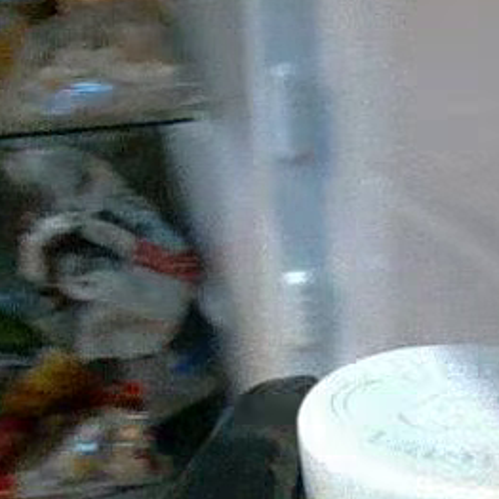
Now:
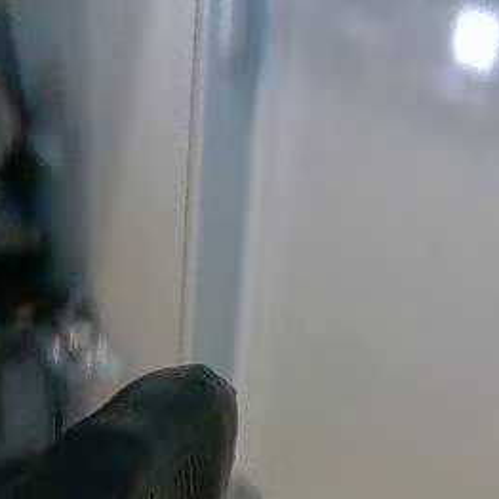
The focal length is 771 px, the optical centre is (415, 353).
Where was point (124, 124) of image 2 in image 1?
[260, 316]
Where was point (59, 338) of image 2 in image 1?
hidden
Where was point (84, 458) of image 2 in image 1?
on the gripper
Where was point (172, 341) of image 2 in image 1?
out of view
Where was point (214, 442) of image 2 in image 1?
on the gripper
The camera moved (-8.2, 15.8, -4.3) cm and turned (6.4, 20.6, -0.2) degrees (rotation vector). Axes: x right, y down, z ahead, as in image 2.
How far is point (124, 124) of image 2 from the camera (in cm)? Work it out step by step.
In image 1: (260, 316)
Lens distortion: small
With the camera's turn undone = (260, 316) rotated by (-6.4, -20.6, 0.2) degrees = (-67, 403)
Shift in y = 403 - 124 = 279 px
Pixels from centre = 403 - 353 = 50 px
Depth = (focal length × move down - pixels from centre × move ahead) / shift = (771 × 15.8 - 50 × (-4.3)) / 279 = (12181.8 - (-215)) / 279 = 12396.8 / 279 = 44.4 cm
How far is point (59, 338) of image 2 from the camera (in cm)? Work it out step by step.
In image 1: hidden, so can't triangulate
Estimated depth ≈ 48.0 cm
